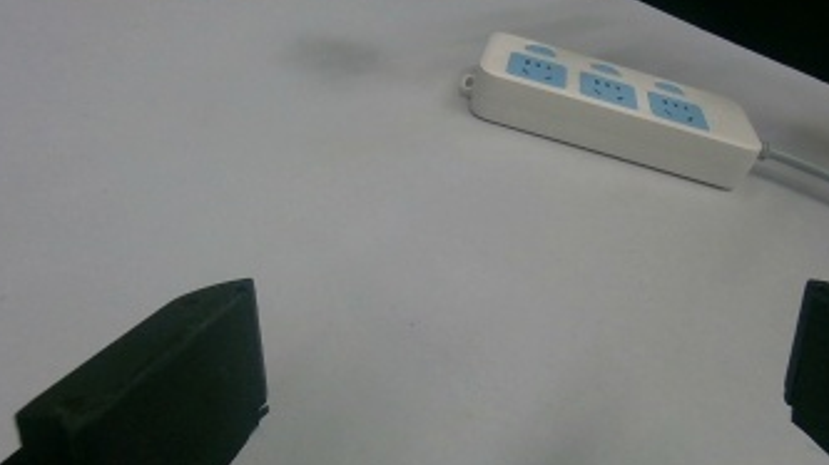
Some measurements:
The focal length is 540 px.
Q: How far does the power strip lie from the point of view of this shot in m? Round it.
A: 0.29 m
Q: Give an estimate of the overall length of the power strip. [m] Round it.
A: 0.16 m
